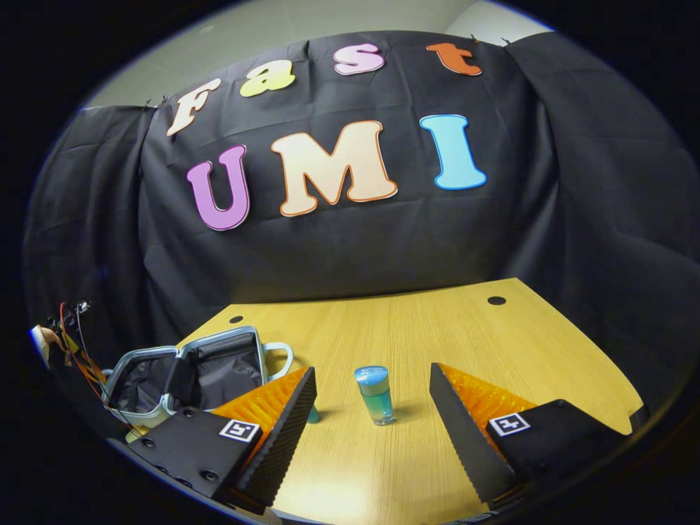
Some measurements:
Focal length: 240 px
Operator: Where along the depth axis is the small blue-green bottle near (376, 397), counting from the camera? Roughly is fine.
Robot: Around 0.24 m.
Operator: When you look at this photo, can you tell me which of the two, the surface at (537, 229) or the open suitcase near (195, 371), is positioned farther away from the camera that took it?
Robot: The surface at (537, 229).
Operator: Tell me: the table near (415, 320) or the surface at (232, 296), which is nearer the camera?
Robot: The table near (415, 320).
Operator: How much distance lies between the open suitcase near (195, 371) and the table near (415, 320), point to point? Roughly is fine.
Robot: Around 0.60 m.
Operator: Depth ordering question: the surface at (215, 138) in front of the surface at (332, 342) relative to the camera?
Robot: No.
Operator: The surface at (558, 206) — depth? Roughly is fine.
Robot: Around 0.57 m.
